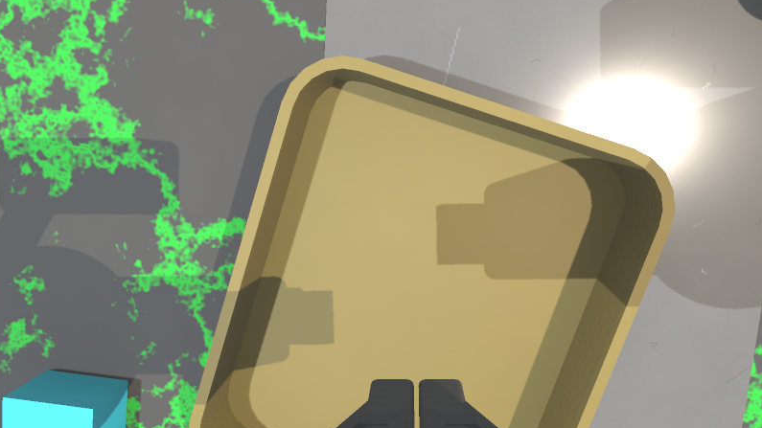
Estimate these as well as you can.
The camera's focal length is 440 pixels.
1. my fingertips and the tray seen at (430, 259), less than 200 millimetres apart?
Yes
2. Whether the block seen at (66, 404) is to the gripper's right.
No
3. Would the jaws have to travel up or down in the wrist-cam image to be aimed directly at the point at (331, 51)?
Up
4. To point the jaws dead-on at the point at (473, 8), how much should they move horizontally and vertically in the gripper's own frame?
25 millimetres right / 120 millimetres up
5. Need the left-right offset of the point at (161, 276) wrt the fingertips.
120 millimetres left
6. 200 millimetres forward along the gripper axis — would that still leave it short of the point at (161, 276)?
No
7. How far does the TCP still need to travel forward to reach the level of the block seen at (66, 404)?
About 80 millimetres
8. Self-check: in my camera frame, up or down to aim at the block seen at (66, 404)?
Down
